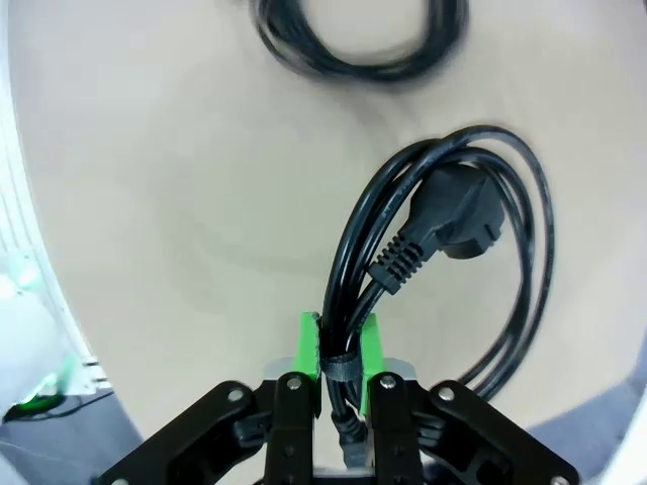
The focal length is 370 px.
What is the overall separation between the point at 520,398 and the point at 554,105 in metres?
0.291

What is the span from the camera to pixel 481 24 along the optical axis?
21.1 cm

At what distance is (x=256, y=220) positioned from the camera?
24.8cm

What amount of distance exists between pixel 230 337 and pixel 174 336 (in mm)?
48

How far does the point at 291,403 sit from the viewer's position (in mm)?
92

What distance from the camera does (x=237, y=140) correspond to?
0.229m

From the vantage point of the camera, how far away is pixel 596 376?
33.7 cm

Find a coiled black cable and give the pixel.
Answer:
(445,222)

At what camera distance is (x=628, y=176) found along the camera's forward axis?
0.841 feet

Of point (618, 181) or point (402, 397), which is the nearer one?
point (402, 397)

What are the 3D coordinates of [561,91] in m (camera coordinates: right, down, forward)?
(0.189, -0.127, 0.229)

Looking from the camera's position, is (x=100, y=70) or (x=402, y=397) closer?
(x=402, y=397)

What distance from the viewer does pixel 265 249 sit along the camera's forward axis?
0.837 feet

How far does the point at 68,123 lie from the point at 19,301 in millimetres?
319

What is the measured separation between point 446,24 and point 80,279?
0.336 metres

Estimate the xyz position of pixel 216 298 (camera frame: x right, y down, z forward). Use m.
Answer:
(-0.082, 0.037, 0.265)

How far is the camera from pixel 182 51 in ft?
0.675

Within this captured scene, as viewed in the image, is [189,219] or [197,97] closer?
[197,97]
